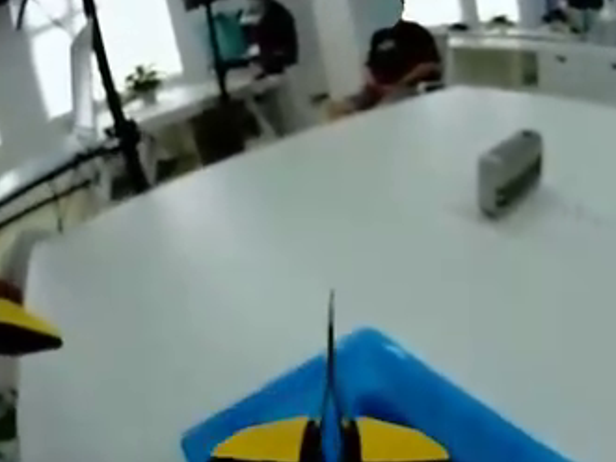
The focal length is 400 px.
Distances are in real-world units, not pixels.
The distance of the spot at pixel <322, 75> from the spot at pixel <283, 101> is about 229 cm.
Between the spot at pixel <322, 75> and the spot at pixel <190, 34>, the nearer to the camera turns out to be the spot at pixel <190, 34>.
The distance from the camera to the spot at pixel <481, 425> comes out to 15 cm.
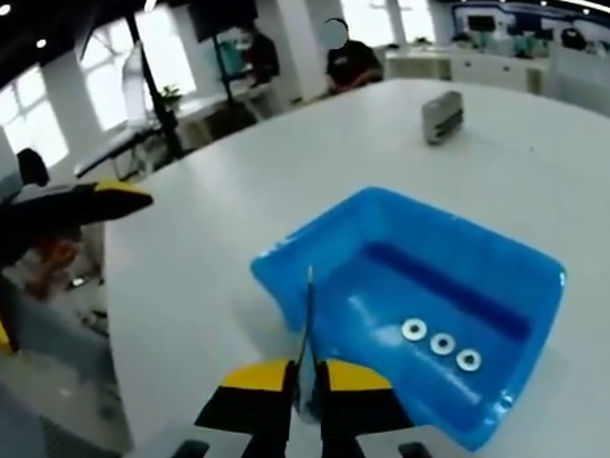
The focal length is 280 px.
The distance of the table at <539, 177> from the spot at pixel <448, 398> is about 31 cm.
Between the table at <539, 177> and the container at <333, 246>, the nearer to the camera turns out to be the container.
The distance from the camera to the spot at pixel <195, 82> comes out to 341 cm.
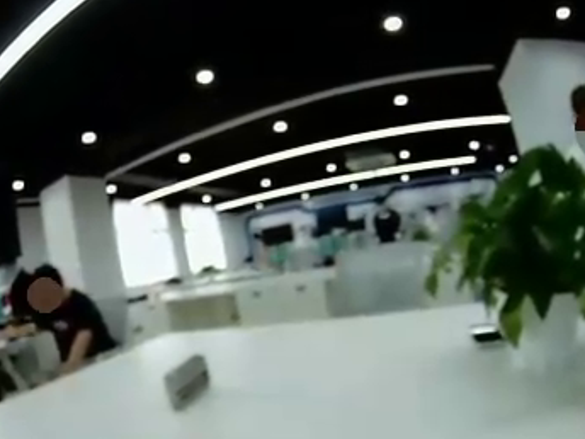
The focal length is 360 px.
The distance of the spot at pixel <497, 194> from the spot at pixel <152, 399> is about 73 cm.
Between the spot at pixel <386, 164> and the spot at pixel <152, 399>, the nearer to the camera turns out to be the spot at pixel <152, 399>.
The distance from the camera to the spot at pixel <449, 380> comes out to 51 cm.
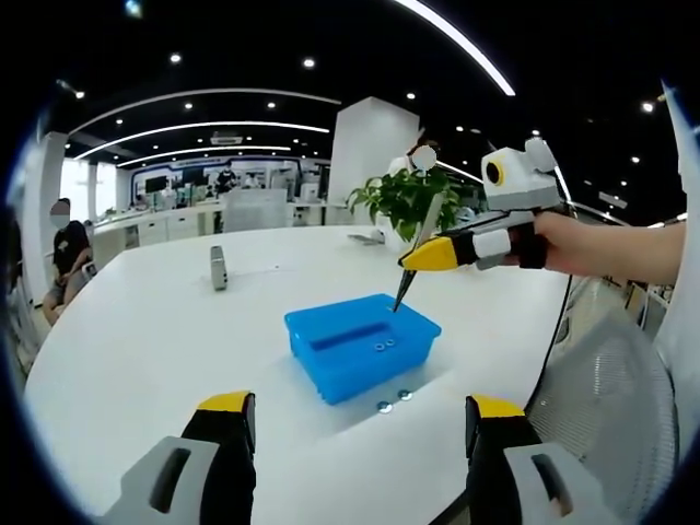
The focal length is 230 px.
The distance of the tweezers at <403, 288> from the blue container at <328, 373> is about 11 cm.
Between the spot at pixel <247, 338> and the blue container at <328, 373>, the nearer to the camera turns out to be the blue container at <328, 373>.
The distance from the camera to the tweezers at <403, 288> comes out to 22 cm.
